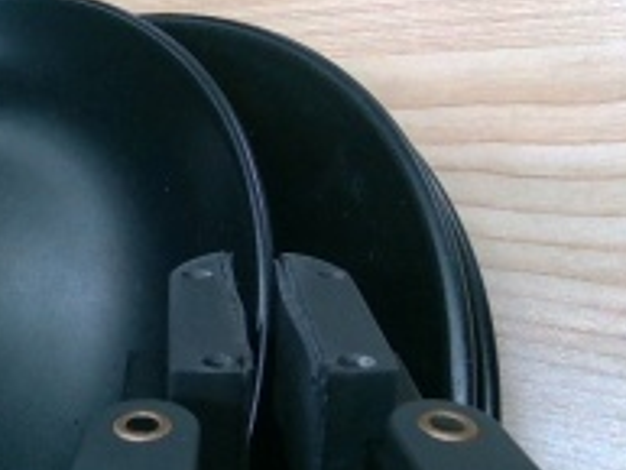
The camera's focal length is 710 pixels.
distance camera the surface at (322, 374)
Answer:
7.5 centimeters.
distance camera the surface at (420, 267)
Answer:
10.0 centimeters.
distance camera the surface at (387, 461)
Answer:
7.1 centimeters.
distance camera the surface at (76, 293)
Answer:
15.3 centimeters.
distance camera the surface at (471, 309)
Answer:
9.8 centimeters.
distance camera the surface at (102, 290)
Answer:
14.9 centimeters.
